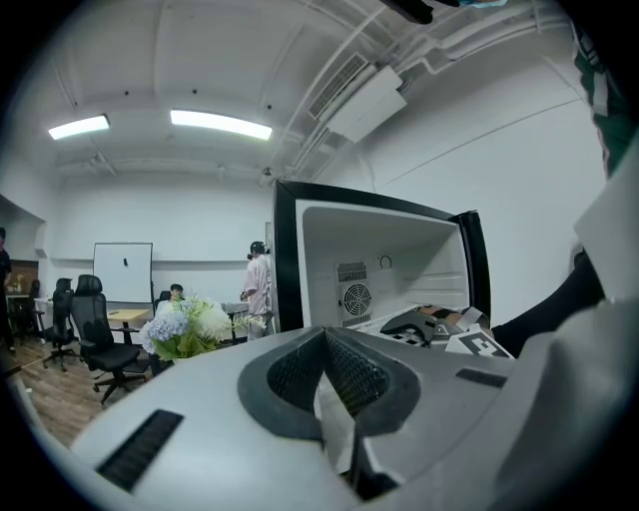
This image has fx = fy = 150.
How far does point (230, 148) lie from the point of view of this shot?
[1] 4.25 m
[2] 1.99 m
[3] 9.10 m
[2] 1.99 m
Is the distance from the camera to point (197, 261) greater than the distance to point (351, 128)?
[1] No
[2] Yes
[2] Yes
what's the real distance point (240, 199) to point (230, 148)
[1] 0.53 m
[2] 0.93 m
[2] 0.93 m
